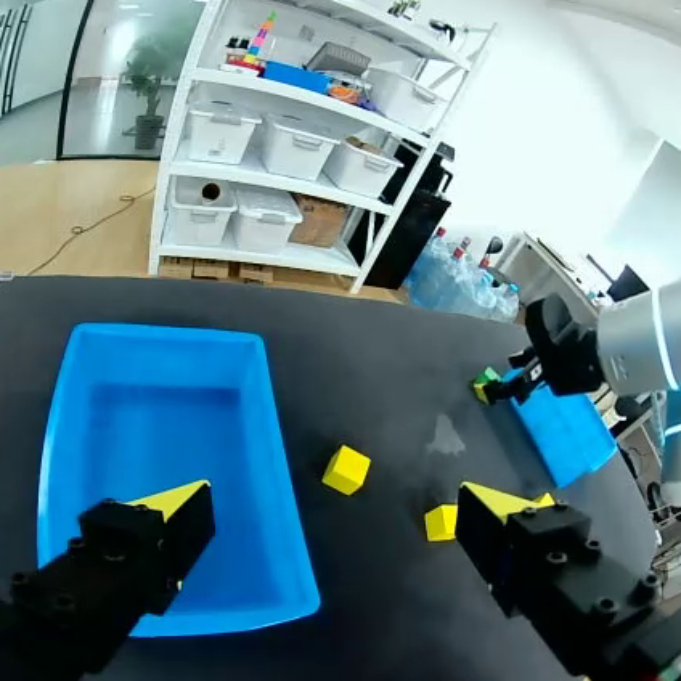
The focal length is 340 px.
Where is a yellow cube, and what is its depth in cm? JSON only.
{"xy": [347, 468], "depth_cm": 29.0}
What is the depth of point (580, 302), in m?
2.384
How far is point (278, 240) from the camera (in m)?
1.512
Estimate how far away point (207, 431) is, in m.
0.288
